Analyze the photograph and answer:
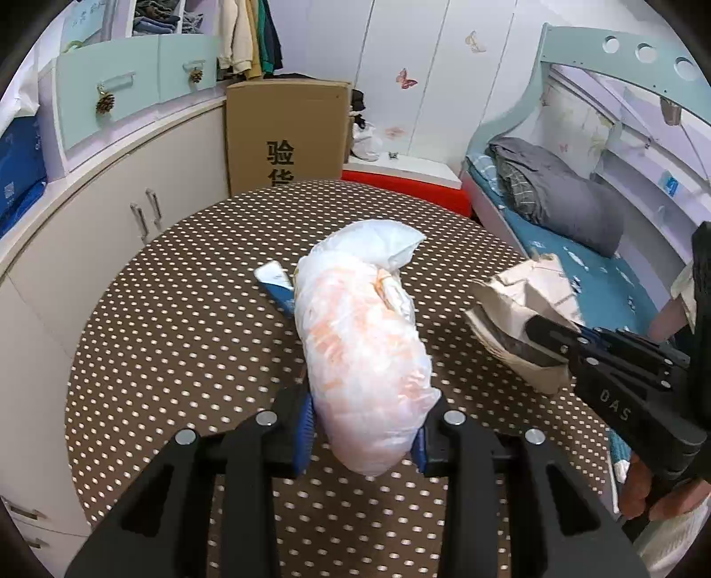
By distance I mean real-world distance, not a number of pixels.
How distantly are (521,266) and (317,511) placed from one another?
0.760 feet

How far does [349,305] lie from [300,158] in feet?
3.19

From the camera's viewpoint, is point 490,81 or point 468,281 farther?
point 490,81

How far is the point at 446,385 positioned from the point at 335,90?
3.005 feet

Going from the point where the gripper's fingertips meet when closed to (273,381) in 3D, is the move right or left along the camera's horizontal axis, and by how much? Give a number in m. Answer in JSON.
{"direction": "left", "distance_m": 0.061}

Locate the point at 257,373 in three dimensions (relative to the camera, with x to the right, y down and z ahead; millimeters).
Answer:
(-73, 56, 185)

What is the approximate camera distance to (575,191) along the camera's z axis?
1.02m

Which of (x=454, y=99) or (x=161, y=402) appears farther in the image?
(x=454, y=99)

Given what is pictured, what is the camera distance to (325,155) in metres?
0.91

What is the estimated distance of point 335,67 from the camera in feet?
3.65

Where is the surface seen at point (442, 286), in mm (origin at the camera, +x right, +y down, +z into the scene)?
(87, -10, 274)

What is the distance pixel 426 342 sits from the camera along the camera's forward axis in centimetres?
22.5

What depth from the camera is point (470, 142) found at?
1423 millimetres

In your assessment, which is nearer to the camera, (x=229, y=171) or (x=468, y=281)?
(x=468, y=281)

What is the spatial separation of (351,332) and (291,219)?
10.41 inches

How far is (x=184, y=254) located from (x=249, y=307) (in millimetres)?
118

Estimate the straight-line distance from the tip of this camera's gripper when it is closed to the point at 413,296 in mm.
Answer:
143

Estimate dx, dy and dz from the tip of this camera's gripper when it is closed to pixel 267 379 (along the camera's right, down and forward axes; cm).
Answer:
(-6.5, 2.5, 5.2)

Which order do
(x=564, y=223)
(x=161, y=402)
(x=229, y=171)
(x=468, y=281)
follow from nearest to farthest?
(x=161, y=402), (x=468, y=281), (x=229, y=171), (x=564, y=223)

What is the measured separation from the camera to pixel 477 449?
5.9 centimetres

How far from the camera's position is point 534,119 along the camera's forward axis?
48.33 inches

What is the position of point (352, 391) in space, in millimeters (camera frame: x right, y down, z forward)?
(-2, 29, 80)

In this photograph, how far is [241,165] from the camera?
90.1 centimetres

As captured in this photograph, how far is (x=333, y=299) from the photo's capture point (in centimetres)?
10.1

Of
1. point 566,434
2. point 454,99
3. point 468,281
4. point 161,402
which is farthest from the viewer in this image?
point 454,99

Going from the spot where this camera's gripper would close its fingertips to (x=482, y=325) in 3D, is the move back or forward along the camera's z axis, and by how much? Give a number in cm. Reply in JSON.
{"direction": "forward", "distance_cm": 5.0}

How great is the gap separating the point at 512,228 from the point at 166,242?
49.26 inches
